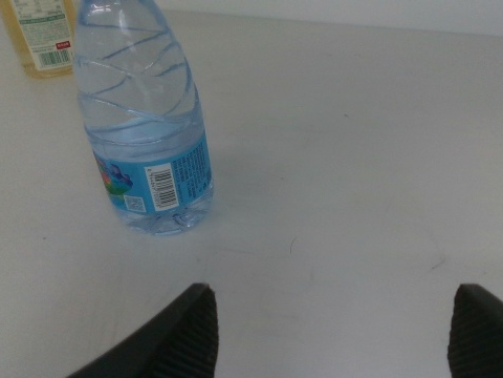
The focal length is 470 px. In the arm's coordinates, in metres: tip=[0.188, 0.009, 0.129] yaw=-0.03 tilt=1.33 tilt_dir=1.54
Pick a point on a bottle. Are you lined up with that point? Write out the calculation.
Bottle: at (145, 125)
Going straight down, the gripper lands: below the picture
Gap right in the picture ≈ -0.093 m
Gap up in the picture ≈ 0.141 m
Picture right, in the arm's axes = (cos(yaw), sin(yaw)) = (cos(-0.03), sin(-0.03)) = (1.000, -0.030)
Picture up, in the arm's axes = (-sin(yaw), cos(yaw)) = (0.030, 1.000)
Move = gap right × picture right + gap up × picture up = -0.093 × (1.000, -0.030) + 0.141 × (0.030, 1.000) = (-0.089, 0.144) m
New position = tip + move = (0.188, 0.009) + (-0.089, 0.144) = (0.099, 0.153) m
Length of the move = √((-0.089)² + 0.144²) = 0.169 m
Lined up (within 0.02 m)? 0.169 ≥ 0.02, so no
